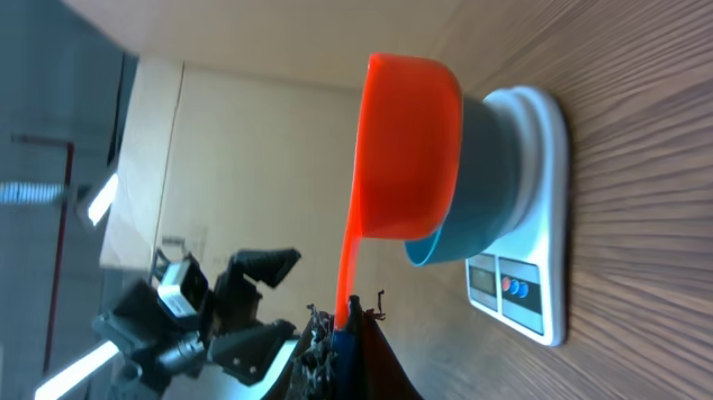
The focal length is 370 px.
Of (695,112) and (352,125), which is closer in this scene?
(695,112)

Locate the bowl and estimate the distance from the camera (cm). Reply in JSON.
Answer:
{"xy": [475, 211], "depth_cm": 27.3}

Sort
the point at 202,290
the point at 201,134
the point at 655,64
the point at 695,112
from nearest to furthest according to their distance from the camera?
the point at 695,112, the point at 655,64, the point at 202,290, the point at 201,134

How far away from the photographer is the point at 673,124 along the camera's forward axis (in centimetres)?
20.8

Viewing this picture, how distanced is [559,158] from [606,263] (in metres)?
0.083

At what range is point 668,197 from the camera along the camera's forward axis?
206mm

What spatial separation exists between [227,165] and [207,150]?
7.7cm

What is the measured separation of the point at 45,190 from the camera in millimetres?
2736

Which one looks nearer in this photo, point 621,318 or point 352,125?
point 621,318

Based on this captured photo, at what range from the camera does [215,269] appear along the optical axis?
1.128 meters

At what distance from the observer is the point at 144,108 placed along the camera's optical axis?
1.077m

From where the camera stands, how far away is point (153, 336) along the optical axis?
399 mm

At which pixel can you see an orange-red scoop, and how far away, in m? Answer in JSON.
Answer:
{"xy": [407, 150], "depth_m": 0.102}

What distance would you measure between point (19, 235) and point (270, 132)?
288.4 cm

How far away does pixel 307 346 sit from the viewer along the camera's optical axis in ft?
0.240

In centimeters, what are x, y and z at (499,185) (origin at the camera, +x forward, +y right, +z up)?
(27.6, 10.8, 1.1)

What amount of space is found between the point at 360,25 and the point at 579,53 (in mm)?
500

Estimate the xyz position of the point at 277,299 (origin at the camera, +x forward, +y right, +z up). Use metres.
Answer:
(1.132, -0.246, -0.309)

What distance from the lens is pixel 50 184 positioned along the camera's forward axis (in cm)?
273.6
